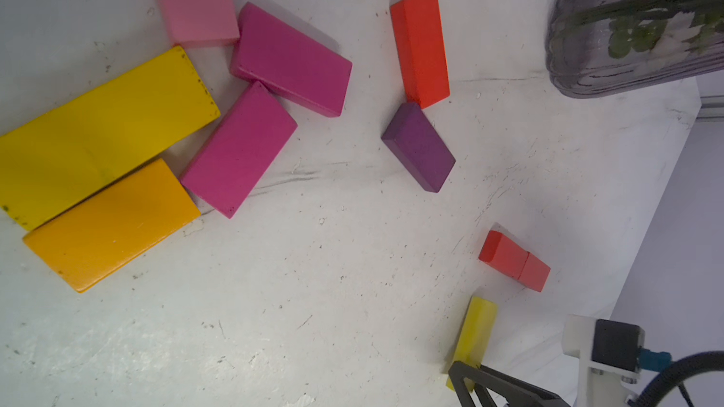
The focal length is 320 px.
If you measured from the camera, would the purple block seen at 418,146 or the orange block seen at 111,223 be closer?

The closer one is the orange block.

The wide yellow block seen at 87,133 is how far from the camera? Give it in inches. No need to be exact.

Approximately 5 inches.

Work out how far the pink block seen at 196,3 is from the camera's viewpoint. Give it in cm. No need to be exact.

Estimated at 14 centimeters.

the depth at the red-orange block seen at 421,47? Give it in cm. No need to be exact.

It's roughly 20 centimeters from the lens.

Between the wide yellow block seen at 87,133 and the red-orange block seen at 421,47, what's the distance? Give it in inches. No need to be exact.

I get 7 inches.

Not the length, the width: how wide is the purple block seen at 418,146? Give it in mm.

That'd be about 33 millimeters.

